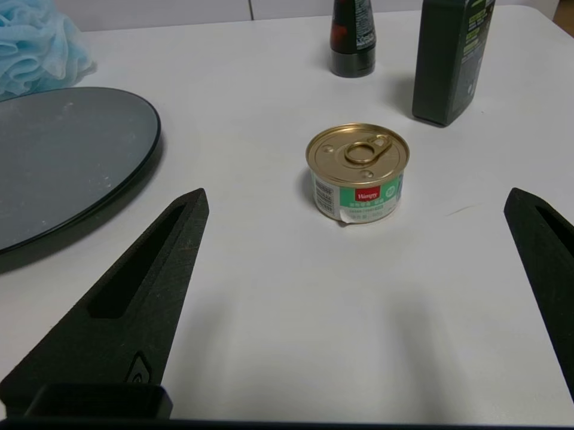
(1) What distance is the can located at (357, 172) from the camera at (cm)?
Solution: 26.0 centimeters.
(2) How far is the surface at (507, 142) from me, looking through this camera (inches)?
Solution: 13.0 inches.
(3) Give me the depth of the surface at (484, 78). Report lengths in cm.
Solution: 41.9 centimeters.
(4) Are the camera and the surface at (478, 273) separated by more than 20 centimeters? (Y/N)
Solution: Y.
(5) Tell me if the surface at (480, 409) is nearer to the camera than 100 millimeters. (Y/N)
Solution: N.
